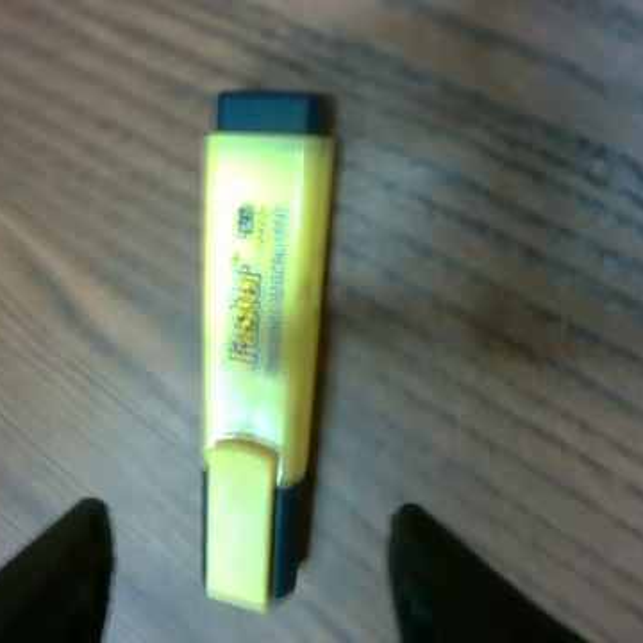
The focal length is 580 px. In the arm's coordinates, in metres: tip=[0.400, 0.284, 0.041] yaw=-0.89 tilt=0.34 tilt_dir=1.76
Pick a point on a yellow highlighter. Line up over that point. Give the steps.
Yellow highlighter: at (270, 150)
Going straight down, the gripper lands at: (303, 438)
Error right in the picture: about -0.008 m
Error up in the picture: about 0.060 m
Picture right, in the arm's axes = (cos(yaw), sin(yaw)) = (cos(-0.89), sin(-0.89)) = (0.629, -0.777)
Picture up, in the arm's axes = (-sin(yaw), cos(yaw)) = (0.777, 0.629)
Move = error right * picture right + error up * picture up = -0.008 * (0.629, -0.777) + 0.060 * (0.777, 0.629) = (0.042, 0.044) m
Target = tip + move = (0.400, 0.284) + (0.042, 0.044) = (0.442, 0.328) m
Distance to move = sqrt(0.042^2 + 0.044^2) = 0.061 m
Lined up before moving (within 0.02 m)? 0.061 >= 0.02, so no
